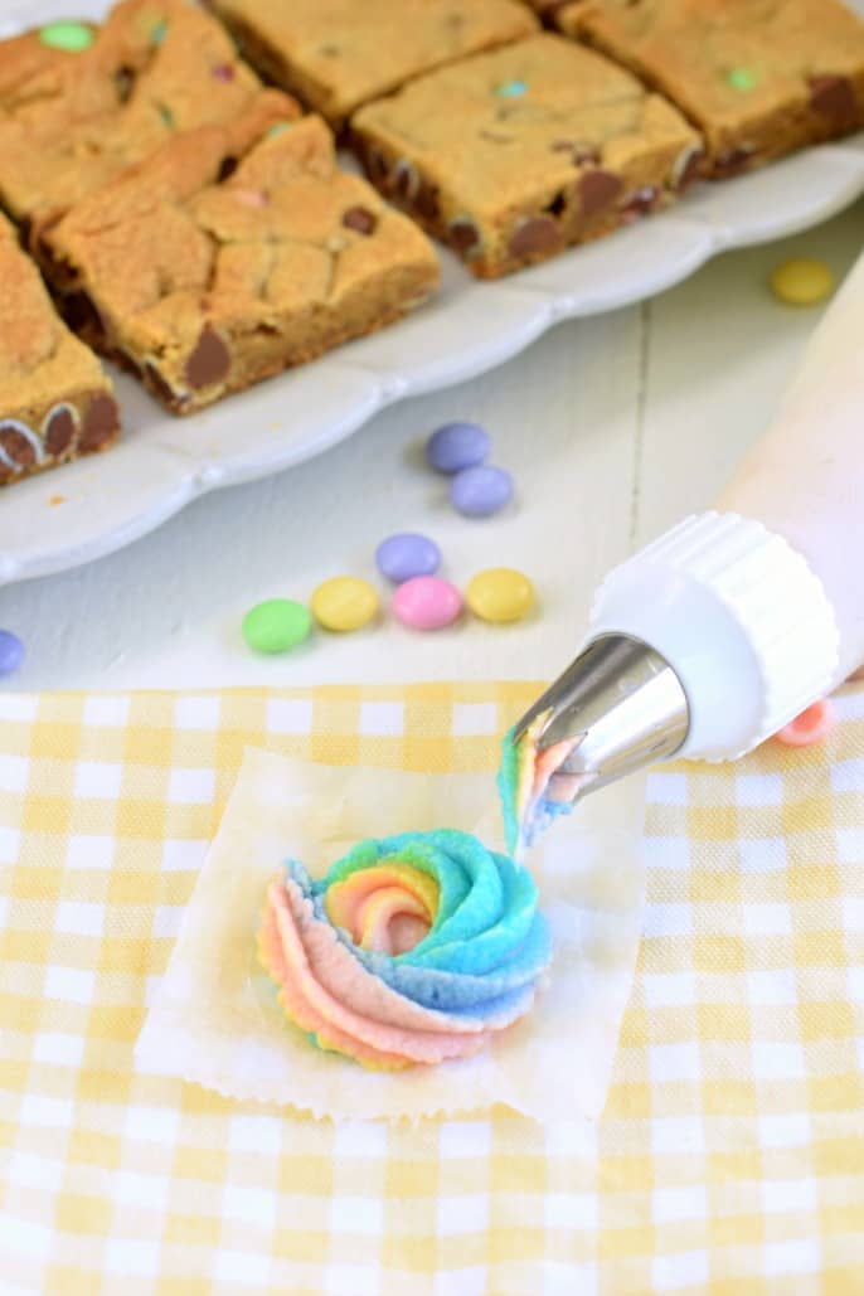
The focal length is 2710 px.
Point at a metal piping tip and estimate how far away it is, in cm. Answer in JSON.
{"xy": [611, 712], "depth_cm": 42.5}
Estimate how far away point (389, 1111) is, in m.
0.444
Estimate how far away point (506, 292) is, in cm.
57.3
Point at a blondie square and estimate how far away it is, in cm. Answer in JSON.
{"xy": [234, 258], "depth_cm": 56.0}
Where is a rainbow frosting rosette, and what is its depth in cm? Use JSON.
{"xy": [407, 949], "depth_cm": 45.9}
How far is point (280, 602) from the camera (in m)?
0.543
